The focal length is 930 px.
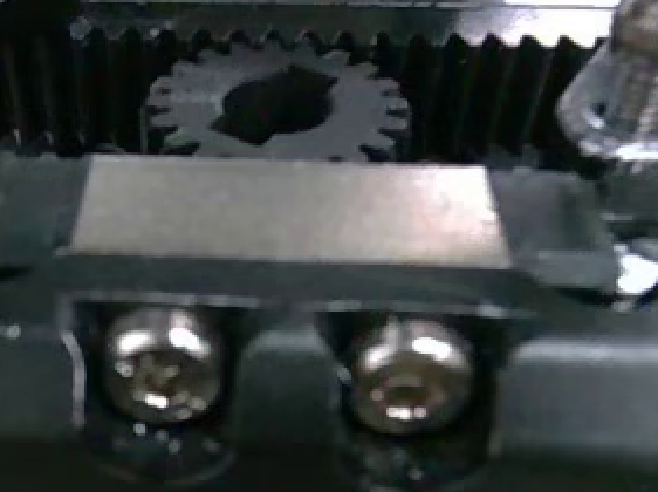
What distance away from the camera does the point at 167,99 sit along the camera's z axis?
0.057 meters

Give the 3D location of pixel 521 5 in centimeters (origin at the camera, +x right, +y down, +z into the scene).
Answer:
(1.2, -1.6, 6.7)

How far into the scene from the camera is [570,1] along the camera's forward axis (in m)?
0.068

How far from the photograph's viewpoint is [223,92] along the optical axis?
2.28 inches

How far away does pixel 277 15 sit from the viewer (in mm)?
65

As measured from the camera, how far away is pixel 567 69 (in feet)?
0.217

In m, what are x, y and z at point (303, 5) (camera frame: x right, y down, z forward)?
(-0.002, -0.016, 0.065)

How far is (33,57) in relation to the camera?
6.3 cm

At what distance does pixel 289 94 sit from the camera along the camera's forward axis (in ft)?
0.202

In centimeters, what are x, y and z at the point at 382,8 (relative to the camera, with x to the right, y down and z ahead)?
(0.3, -1.6, 6.5)

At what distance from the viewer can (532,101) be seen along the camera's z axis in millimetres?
66

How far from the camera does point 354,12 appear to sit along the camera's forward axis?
6.5cm

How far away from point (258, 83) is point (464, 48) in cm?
1.4
